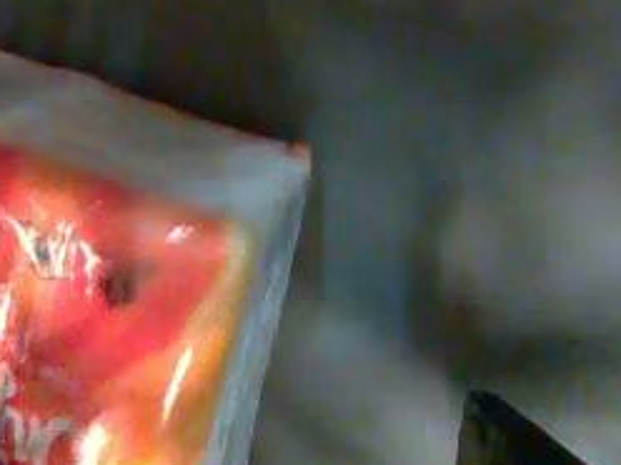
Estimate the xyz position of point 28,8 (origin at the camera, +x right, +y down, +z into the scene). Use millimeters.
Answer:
(-33, -26, 90)

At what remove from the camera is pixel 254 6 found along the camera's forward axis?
0.084 meters

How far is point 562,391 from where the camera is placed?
0.323ft

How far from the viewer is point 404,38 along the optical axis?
8.2cm

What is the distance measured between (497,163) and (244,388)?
35 millimetres

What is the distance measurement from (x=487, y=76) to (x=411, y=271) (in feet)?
0.081

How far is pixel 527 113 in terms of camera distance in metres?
0.083

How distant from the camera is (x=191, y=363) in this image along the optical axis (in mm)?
75

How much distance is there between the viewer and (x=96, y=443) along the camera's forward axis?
7.9 centimetres

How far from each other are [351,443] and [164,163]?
0.172ft

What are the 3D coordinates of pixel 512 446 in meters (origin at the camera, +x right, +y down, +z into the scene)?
(0.019, 0.020, 0.083)

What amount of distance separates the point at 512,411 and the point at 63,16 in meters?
0.066

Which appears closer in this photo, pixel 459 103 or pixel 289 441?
pixel 459 103

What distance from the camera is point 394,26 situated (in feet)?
0.269

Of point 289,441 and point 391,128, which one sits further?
point 289,441

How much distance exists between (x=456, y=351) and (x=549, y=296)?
0.013 m

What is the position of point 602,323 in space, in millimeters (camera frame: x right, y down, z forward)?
(31, 10, 93)

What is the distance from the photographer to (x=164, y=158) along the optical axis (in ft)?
0.251

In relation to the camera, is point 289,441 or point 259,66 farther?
point 289,441

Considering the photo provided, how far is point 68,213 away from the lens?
0.232 feet
